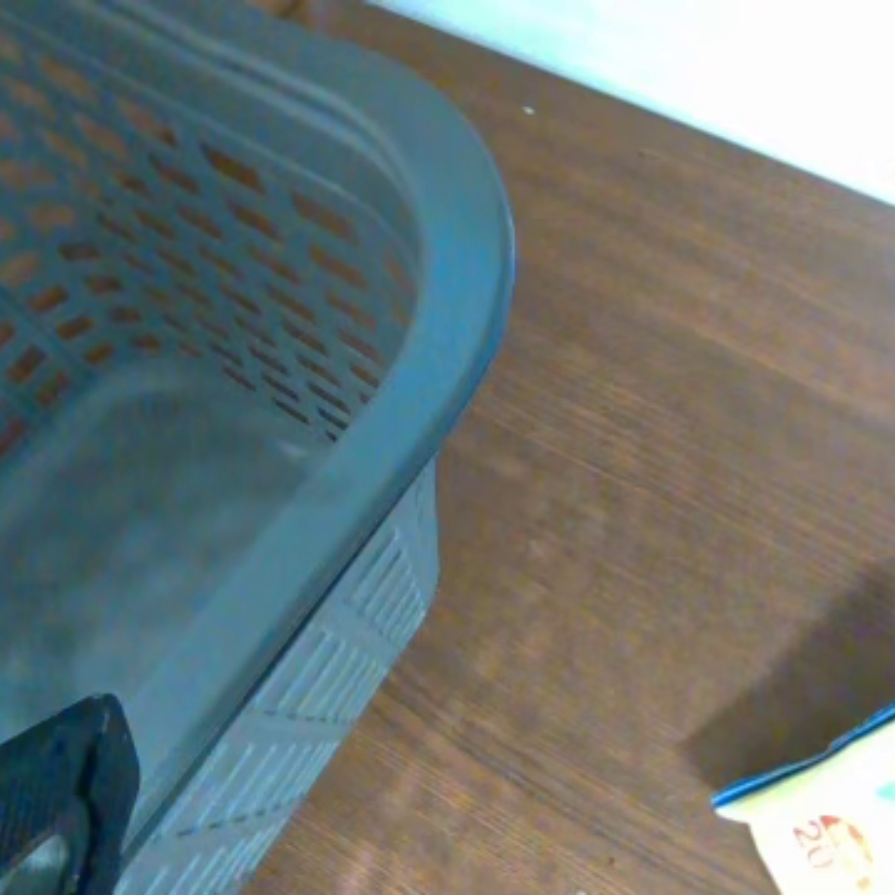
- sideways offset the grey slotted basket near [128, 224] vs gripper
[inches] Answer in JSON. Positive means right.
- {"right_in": -6.9}
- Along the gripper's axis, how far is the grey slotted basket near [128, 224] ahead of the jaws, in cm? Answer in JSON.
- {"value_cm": 27.9}
